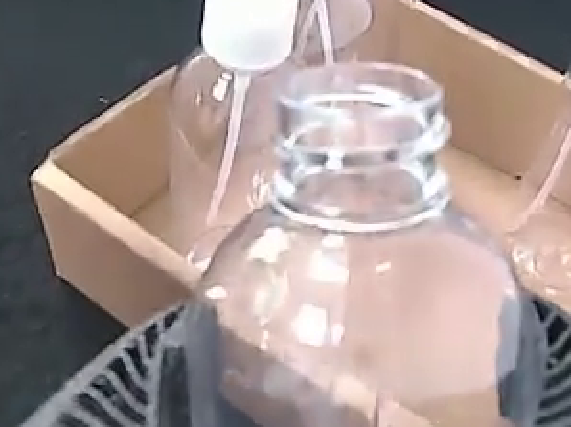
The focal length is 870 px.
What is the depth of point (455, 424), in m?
0.098
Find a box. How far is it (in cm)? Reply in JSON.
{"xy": [112, 217], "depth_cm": 23.9}
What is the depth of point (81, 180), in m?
0.266
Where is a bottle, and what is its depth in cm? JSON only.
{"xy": [365, 403], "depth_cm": 9.6}
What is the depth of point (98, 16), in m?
0.366
